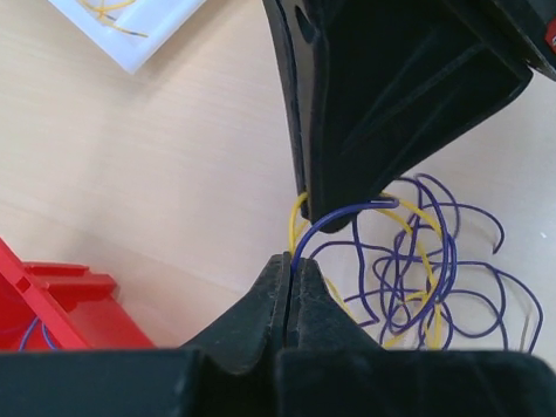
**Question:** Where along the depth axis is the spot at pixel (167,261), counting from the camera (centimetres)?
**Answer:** That's 31.3 cm.

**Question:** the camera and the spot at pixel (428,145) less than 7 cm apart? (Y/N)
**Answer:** N.

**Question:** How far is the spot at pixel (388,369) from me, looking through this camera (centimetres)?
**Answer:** The spot at pixel (388,369) sits about 3.2 cm away.

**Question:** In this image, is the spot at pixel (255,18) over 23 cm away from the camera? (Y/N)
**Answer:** Y.

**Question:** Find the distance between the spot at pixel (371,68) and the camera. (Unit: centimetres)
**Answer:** Approximately 11.6 cm.

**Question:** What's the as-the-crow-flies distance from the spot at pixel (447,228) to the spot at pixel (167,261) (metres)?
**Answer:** Close to 0.183 m.

